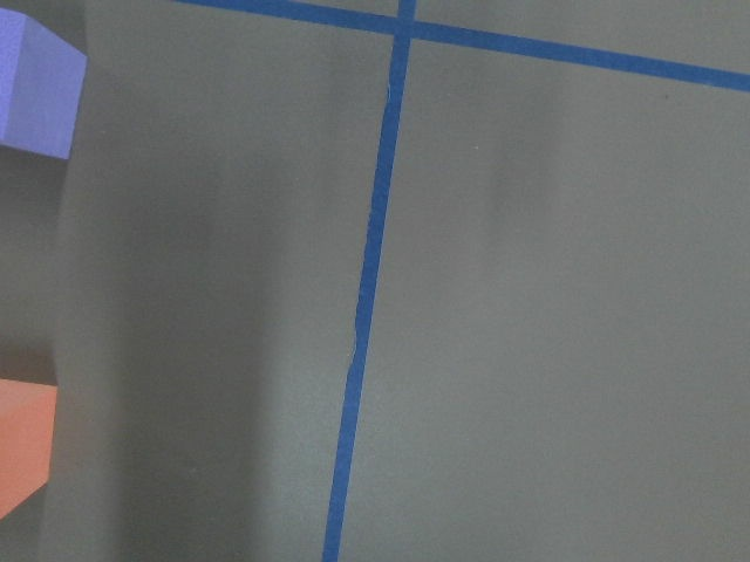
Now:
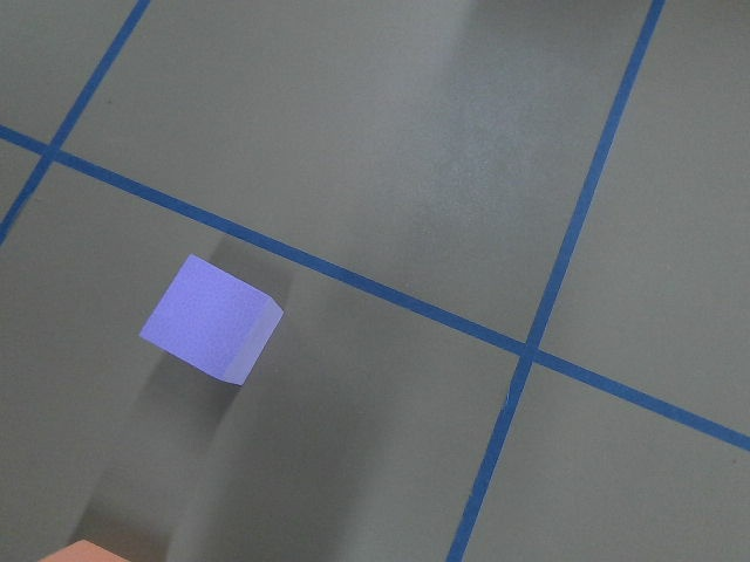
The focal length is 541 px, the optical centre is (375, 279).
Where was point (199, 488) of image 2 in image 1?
[64, 287]
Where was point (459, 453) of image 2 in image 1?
[348, 170]
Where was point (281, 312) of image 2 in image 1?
[82, 56]
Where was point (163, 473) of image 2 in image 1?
[17, 282]
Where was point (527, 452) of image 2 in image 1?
[425, 148]
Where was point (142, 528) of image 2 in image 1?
[18, 345]
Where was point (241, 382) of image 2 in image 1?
[64, 154]
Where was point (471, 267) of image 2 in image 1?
out of view
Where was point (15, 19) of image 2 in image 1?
out of view
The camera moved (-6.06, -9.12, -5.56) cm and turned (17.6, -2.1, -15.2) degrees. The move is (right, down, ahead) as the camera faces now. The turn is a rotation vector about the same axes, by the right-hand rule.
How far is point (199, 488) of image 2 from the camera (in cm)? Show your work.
Same point in image 1: (64, 287)
Lens distortion: small
Corrected for the turn = (64, 287) rotated by (-17.6, 2.1, 15.2) degrees = (68, 373)
Shift in x = 68 - 199 = -131 px
Pixels from centre = 68 - 375 = -307 px
Depth = (focal length * move right - pixels from centre * move ahead) / shift = (541 * (-6.06) - (-307) * (-5.56)) / (-131) = (-3278.46 - 1706.92) / (-131) = -4985.38 / (-131) = 38.1 cm
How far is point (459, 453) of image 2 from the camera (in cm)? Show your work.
Same point in image 1: (348, 170)
Lens distortion: small
Corrected for the turn = (348, 170) rotated by (-17.6, 2.1, 15.2) degrees = (375, 335)
Shift in y = 335 - 453 = -118 px
Pixels from centre = 335 - 279 = 56 px
Depth = (focal length * move down - pixels from centre * move ahead) / shift = (541 * (-9.12) - 56 * (-5.56)) / (-118) = (-4933.92 - (-311.36)) / (-118) = -4622.56 / (-118) = 39.2 cm
